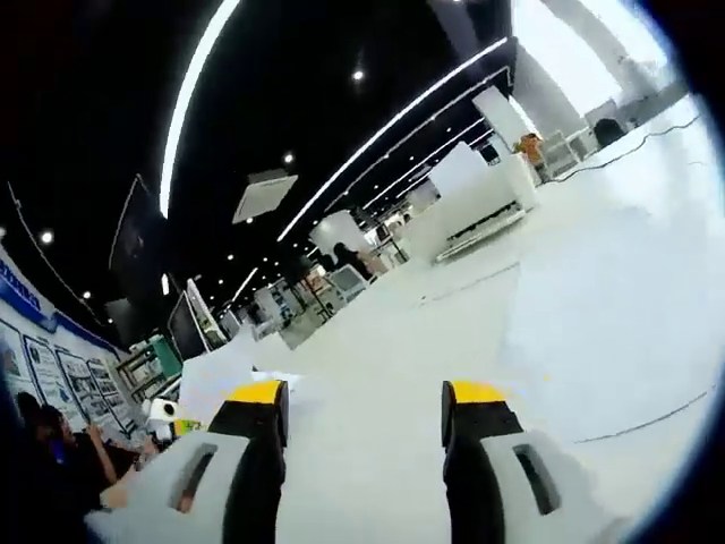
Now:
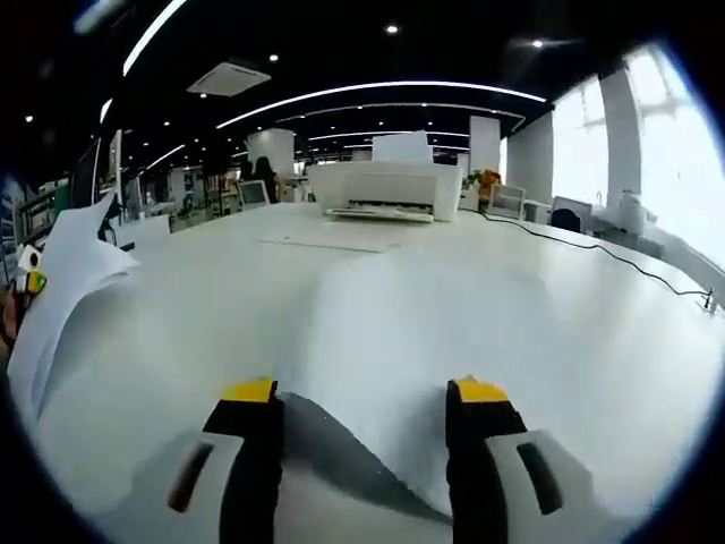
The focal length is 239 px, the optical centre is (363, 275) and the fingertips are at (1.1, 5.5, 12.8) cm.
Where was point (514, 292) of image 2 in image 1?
[629, 225]
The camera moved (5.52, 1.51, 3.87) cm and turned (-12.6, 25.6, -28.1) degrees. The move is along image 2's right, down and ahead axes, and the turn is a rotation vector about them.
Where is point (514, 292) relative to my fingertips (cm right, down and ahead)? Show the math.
In image 1: (629, 225)
Lens distortion: too large to triangulate
Depth by eye ~ 21.6 cm
Right of the camera ~ 16.0 cm
Down from the camera ~ 1.9 cm
Offset = (right, down, depth) - fingertips = (16.0, 1.9, 21.6) - (1.1, 5.5, 12.8) = (14.9, -3.6, 8.8) cm
Would the fingertips close on that exact spot? no
